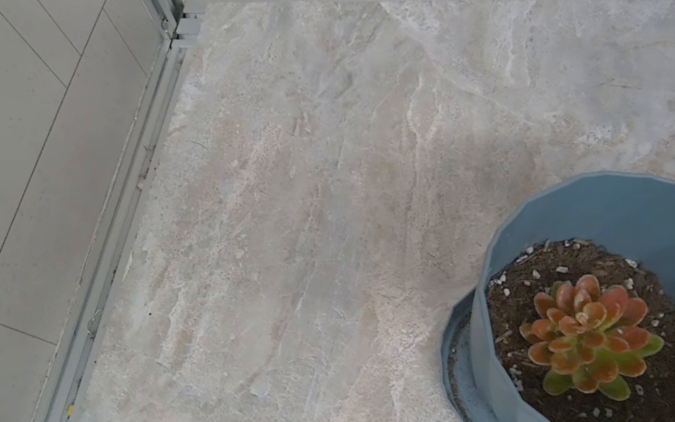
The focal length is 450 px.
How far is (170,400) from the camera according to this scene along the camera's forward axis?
0.333 m

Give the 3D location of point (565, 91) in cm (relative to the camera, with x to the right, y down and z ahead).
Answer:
(20.3, -9.5, 42.2)

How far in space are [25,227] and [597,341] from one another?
0.436 meters

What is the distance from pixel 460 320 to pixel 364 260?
8.9 cm

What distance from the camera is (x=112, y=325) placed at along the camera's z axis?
0.368m

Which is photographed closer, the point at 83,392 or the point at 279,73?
the point at 83,392

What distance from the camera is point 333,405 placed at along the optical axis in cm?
31.8

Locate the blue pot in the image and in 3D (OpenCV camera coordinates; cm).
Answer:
(635, 320), at (15.8, 5.5, 23.4)

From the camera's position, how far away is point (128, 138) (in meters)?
0.508

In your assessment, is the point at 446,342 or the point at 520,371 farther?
the point at 446,342

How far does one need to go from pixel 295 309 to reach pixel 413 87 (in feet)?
0.740

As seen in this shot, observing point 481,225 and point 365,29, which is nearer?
point 481,225

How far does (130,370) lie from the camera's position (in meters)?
0.348

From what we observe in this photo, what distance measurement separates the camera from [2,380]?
35.8cm

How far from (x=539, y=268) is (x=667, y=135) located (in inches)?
8.19

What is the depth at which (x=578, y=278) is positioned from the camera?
27.1 centimetres

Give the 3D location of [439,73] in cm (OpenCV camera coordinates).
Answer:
(9.6, -11.7, 44.9)

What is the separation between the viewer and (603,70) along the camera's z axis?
1.404 ft
